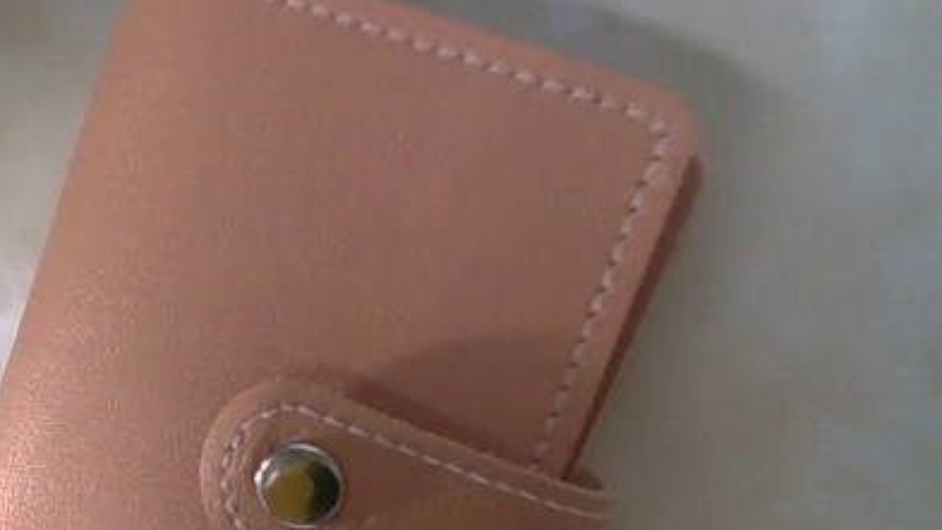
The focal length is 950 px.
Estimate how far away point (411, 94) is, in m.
0.104
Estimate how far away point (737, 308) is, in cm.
11.4
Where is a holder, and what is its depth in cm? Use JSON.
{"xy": [329, 279], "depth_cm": 10.8}
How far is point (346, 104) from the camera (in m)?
0.106
